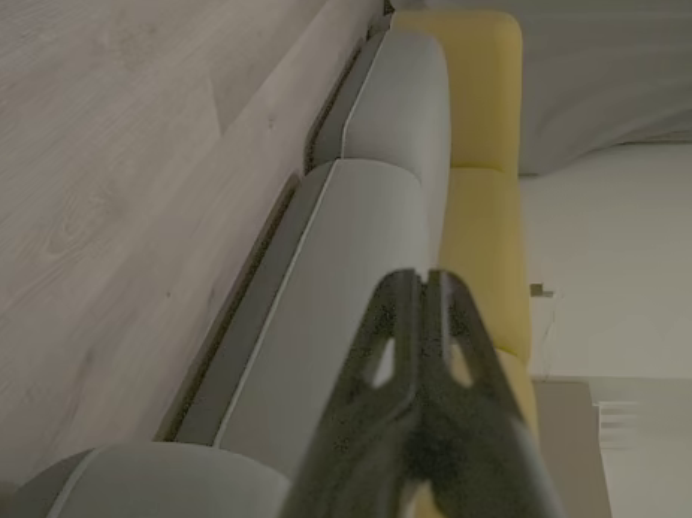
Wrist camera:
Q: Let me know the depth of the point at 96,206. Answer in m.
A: It's 1.01 m away.
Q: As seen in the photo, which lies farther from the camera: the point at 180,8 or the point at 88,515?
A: The point at 180,8 is the more distant one.
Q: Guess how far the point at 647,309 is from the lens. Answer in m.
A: The point at 647,309 sits about 2.89 m away.
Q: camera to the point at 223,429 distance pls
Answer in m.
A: 1.14 m, roughly.
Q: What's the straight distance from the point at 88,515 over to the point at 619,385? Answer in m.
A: About 2.25 m apart.
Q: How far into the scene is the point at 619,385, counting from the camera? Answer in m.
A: Somewhere near 2.58 m.
